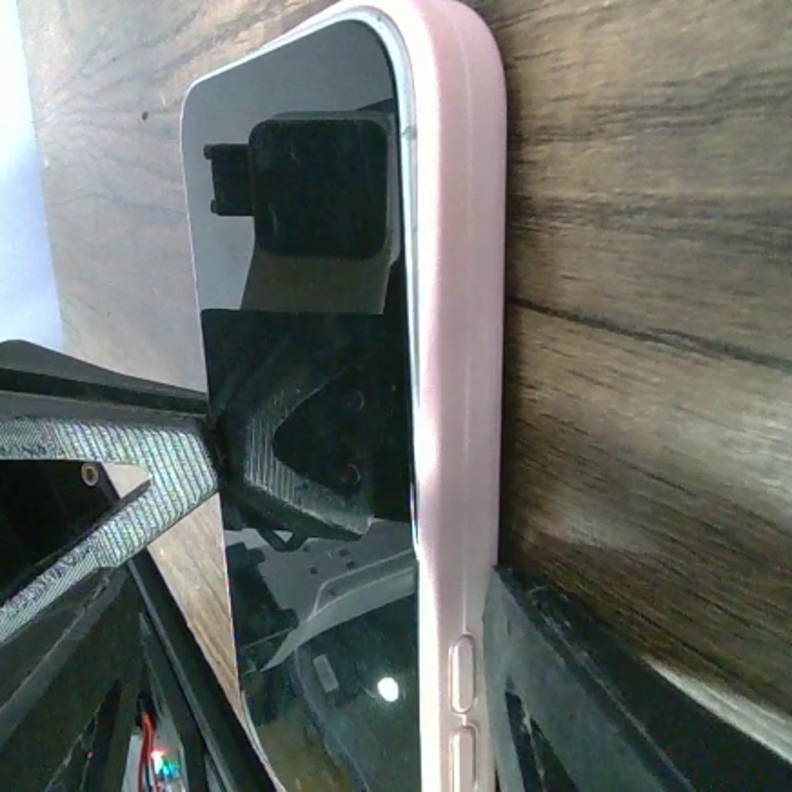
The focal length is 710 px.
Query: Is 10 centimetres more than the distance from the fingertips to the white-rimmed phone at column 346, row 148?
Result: Yes.
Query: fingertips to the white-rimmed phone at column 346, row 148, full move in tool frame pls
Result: 0.4 centimetres right; 5.7 centimetres up; 2.4 centimetres forward.
